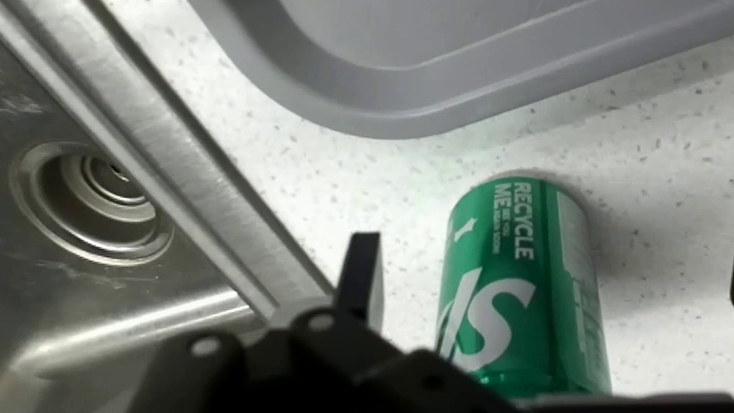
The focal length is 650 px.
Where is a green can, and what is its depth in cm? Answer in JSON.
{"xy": [519, 307], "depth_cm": 19.8}
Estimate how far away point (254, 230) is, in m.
0.29
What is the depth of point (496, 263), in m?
0.21
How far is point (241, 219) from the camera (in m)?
0.28
